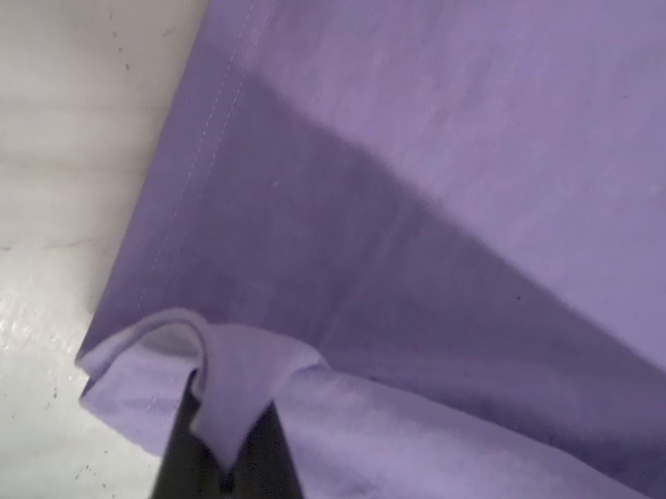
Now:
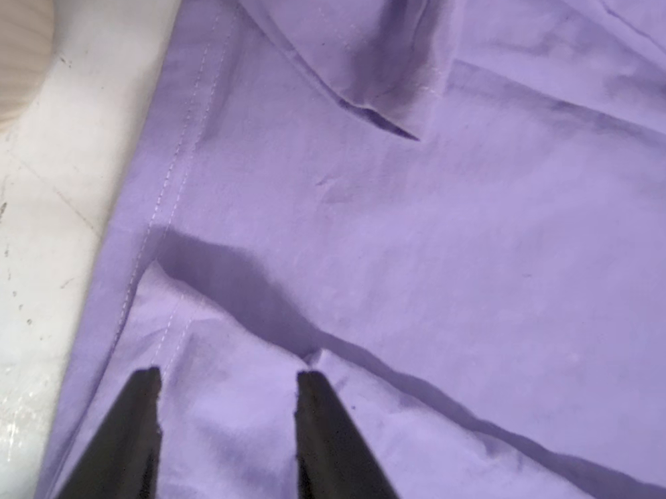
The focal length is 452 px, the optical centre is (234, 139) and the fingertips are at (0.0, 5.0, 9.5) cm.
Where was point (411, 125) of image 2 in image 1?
out of view
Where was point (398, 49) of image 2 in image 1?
out of view
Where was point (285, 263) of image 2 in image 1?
[391, 43]
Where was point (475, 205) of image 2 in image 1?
[588, 10]
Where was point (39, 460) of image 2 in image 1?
[129, 213]
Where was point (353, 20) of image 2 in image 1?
out of view
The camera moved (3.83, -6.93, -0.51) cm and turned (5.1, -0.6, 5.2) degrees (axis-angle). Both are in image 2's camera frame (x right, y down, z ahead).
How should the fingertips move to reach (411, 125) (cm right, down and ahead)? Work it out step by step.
Same point in image 1: out of view, so can't triangulate
Depth by eye ≈ 15.0 cm
Right of the camera = (x - centre x) * depth / focal length = (411 - 234) * 15.0 / 452 = 5.9 cm
Down from the camera = (y - centre y) * depth / focal length = (125 - 139) * 15.0 / 452 = -0.5 cm
From the fingertips = (right, down, depth) - fingertips = (5.9, -0.5, 15.0) - (0.0, 5.0, 9.5) = (5.9, -5.5, 5.5) cm
Between the fingers? no
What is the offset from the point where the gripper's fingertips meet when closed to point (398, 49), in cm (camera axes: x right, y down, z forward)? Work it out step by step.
Same point in image 1: out of view, so can't triangulate
Depth by eye ≈ 16.2 cm
Right of the camera ≈ 5.9 cm
Down from the camera ≈ -3.0 cm
From the fingertips = (right, down, depth) - fingertips = (5.9, -3.0, 16.2) - (0.0, 5.0, 9.5) = (5.9, -8.0, 6.7) cm
Between the fingers? no
